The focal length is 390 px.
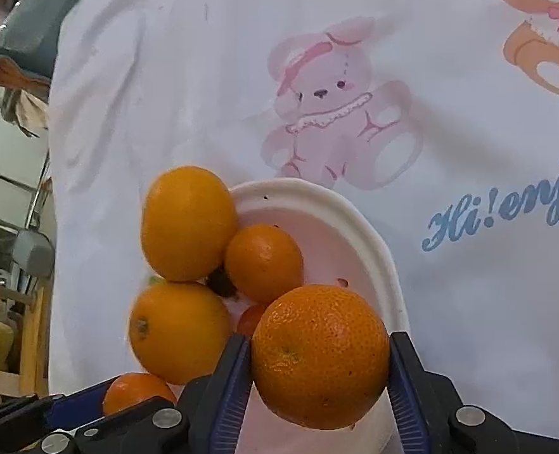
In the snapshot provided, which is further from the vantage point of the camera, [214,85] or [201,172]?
[214,85]

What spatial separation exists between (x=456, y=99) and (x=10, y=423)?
291mm

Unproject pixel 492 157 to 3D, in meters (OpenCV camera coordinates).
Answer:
(0.095, -0.032, 0.155)

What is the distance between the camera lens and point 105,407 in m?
0.18

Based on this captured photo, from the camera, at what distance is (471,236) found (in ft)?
0.51

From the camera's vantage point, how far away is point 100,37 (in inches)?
17.08

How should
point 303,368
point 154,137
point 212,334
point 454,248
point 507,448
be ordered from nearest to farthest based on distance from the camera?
point 507,448 → point 303,368 → point 454,248 → point 212,334 → point 154,137

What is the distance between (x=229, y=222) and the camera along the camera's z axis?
0.694 feet

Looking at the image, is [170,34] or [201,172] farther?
[170,34]

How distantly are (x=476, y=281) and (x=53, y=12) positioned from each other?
1.942ft

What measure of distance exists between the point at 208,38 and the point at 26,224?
229.2 cm

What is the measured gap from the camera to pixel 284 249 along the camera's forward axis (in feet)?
0.65

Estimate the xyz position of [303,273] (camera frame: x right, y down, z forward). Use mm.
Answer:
(13, 25, 208)

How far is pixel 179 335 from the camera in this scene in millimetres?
195

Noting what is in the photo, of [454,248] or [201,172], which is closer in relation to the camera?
[454,248]

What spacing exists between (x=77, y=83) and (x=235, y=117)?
0.27 meters

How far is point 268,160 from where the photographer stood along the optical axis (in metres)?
0.25

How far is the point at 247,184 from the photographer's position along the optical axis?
23.5 cm

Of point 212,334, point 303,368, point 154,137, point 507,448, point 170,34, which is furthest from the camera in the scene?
point 170,34

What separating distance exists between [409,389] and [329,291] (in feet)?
0.13

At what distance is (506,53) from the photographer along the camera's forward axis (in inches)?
6.54

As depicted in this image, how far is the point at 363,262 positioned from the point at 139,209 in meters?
0.21

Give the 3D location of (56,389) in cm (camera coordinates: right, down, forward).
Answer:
(-21.5, 14.8, 30.3)
